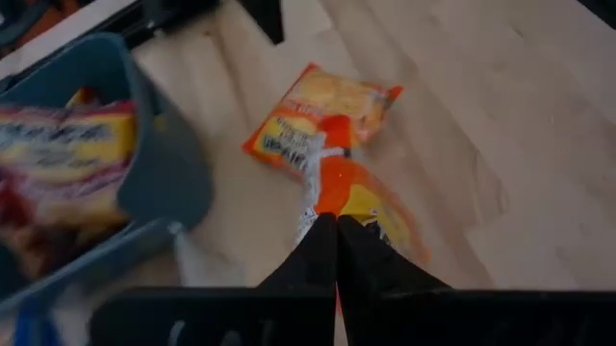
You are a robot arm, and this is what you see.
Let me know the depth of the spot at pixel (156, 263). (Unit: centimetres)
30.8
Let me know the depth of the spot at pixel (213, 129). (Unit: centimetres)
35.7
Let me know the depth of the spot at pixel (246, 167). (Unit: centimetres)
32.3
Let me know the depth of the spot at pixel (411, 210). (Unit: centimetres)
25.9
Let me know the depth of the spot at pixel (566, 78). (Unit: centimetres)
26.2
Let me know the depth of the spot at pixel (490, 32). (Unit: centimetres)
30.0
